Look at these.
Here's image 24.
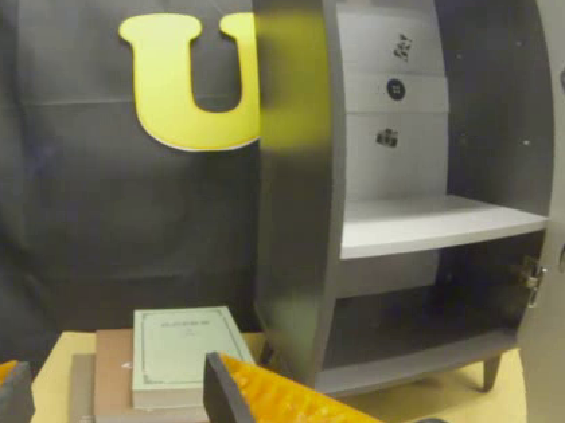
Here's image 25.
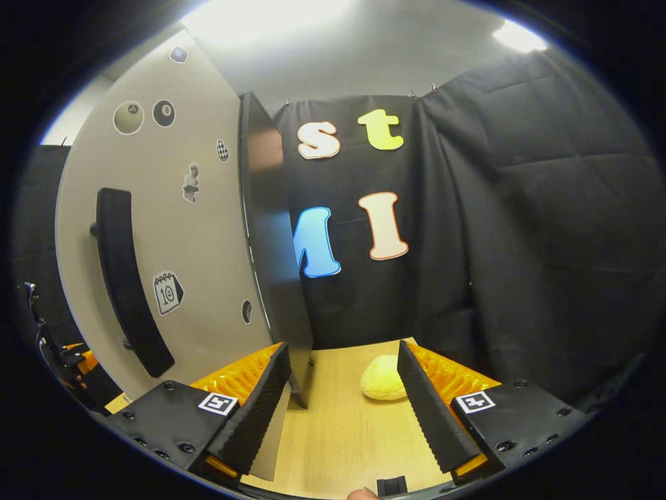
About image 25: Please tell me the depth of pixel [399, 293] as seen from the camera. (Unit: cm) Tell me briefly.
87.5 cm, roughly.
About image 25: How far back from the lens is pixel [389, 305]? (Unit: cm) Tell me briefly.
I'd estimate 87.3 cm.
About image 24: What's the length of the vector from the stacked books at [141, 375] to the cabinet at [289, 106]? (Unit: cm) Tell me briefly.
About 45.0 cm apart.
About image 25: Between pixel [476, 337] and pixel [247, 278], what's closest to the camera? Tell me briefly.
Should be pixel [247, 278].
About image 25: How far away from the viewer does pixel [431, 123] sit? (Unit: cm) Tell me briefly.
Its depth is about 86.2 cm.
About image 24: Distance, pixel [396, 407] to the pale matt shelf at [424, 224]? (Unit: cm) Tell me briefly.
I'd say 34.9 cm.
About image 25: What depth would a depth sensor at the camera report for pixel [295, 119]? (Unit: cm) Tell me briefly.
Close to 89.3 cm.
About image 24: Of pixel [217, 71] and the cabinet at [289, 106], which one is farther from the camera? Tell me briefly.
I think pixel [217, 71].
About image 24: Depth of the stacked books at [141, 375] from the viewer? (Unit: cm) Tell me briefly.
It's about 52.5 cm away.
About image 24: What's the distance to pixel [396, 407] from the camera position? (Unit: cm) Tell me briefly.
Roughly 63.8 cm from the viewpoint.
